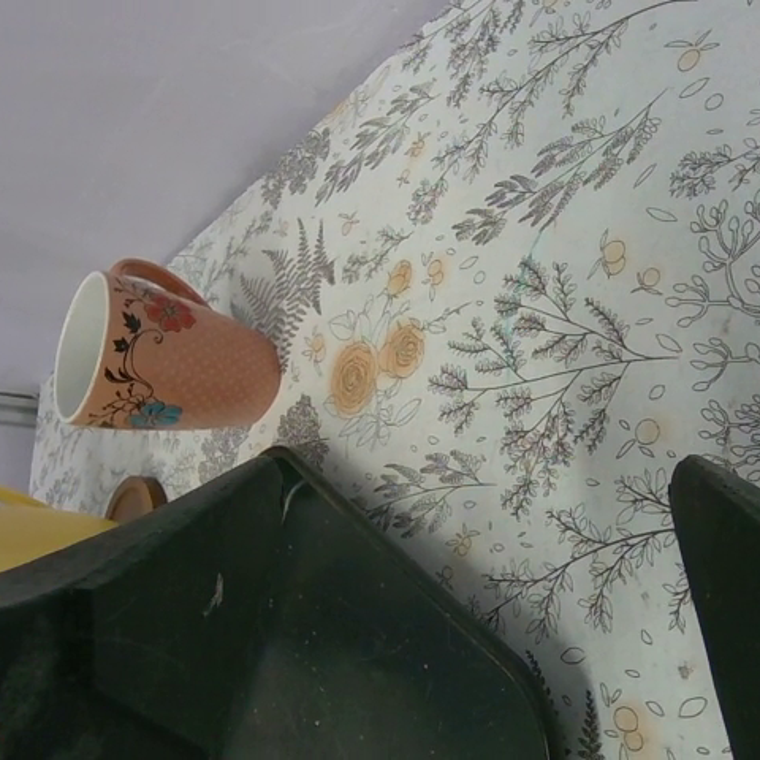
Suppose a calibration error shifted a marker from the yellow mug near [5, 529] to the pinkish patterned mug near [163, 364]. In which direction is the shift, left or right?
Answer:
right
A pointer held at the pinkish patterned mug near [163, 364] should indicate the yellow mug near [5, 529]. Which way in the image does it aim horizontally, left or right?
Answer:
left
